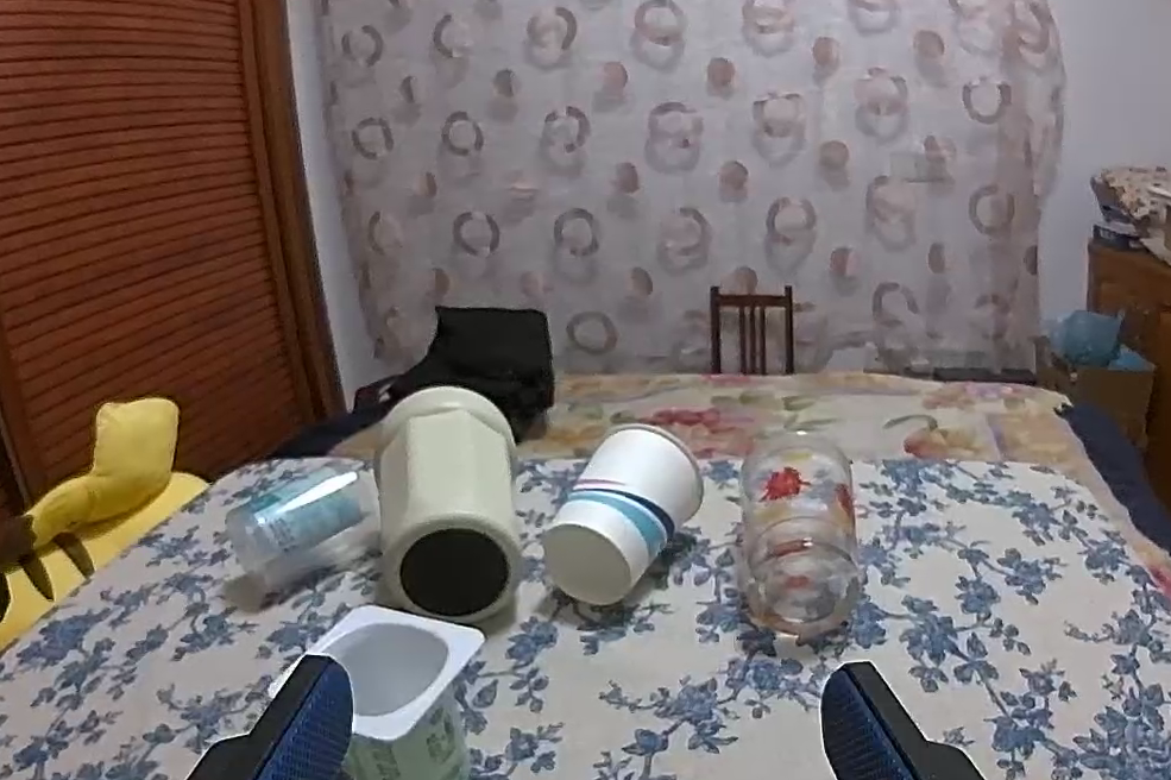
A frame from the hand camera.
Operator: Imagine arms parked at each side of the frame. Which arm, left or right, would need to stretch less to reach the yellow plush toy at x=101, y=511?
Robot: Left
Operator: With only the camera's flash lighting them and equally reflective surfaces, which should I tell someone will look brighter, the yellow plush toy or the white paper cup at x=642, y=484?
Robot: The white paper cup
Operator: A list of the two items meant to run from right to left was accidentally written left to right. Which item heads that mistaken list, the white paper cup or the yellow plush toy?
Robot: The yellow plush toy
